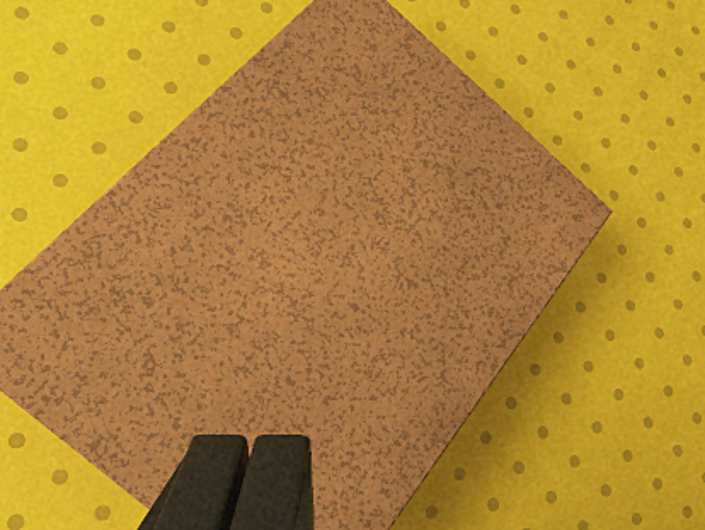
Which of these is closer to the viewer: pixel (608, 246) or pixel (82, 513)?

Pixel (82, 513).

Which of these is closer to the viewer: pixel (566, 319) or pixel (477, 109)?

Pixel (477, 109).

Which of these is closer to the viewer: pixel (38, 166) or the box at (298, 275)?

The box at (298, 275).

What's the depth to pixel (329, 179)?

17.8 centimetres.

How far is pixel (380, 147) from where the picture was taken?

18.4 centimetres.

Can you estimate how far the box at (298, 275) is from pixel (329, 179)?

2.8 centimetres.

